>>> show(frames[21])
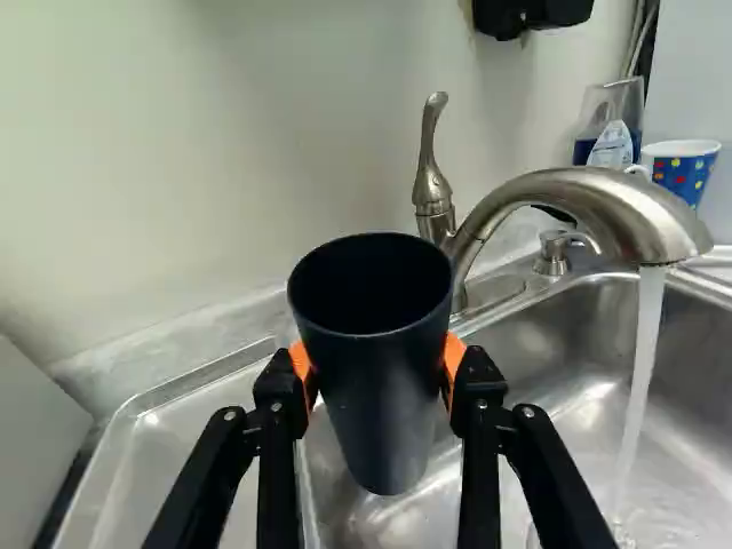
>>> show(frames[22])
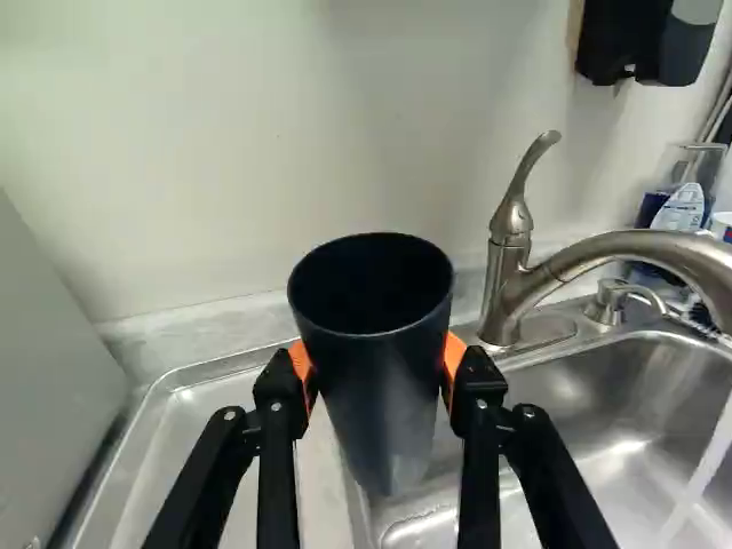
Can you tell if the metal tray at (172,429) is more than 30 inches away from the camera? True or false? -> false
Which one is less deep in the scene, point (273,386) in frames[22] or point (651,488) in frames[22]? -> It's point (273,386) in frames[22].
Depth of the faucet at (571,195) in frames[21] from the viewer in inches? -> Close to 7.1 inches.
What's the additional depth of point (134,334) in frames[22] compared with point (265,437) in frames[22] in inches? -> Point (134,334) in frames[22] sits 9.4 inches further back.
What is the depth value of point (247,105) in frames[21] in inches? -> Approximately 12.3 inches.
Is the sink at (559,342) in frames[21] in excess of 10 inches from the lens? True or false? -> true
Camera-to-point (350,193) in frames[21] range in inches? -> Depth: 15.6 inches.
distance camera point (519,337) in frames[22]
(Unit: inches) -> Estimated at 14.9 inches.
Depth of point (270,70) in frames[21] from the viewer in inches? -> 12.0 inches, roughly.
